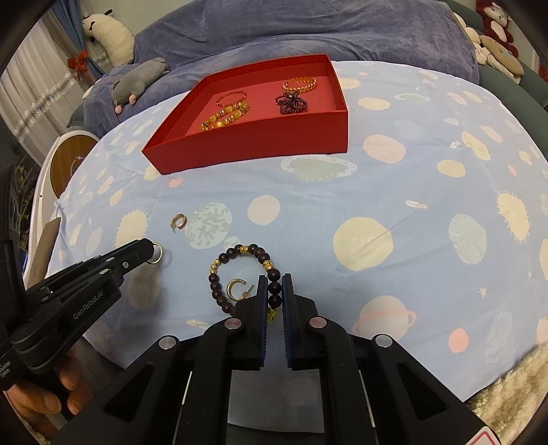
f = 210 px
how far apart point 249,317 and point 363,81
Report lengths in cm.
39.2
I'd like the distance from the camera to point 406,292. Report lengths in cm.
12.1
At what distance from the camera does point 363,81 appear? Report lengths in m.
0.280
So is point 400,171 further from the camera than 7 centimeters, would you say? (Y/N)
Y
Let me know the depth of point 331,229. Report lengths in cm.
16.0
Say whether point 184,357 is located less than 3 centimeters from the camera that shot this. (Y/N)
N
